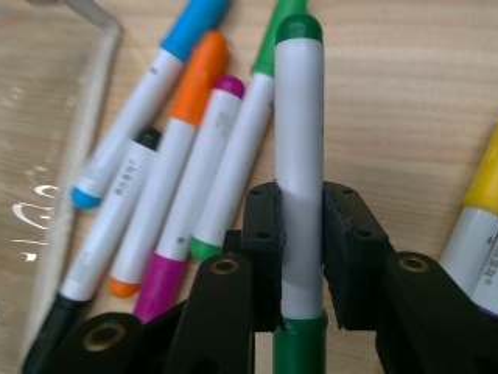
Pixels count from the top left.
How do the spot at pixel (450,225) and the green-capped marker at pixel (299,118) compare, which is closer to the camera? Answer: The green-capped marker at pixel (299,118) is nearer the lens.
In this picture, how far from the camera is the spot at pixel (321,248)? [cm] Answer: Somewhere near 10 centimetres.
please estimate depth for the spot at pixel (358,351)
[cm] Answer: I'd estimate 15 centimetres.
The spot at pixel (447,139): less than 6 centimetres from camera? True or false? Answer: False.
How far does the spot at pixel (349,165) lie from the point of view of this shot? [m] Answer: Close to 0.16 metres.
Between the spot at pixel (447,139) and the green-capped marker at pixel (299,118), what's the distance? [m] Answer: ~0.09 metres
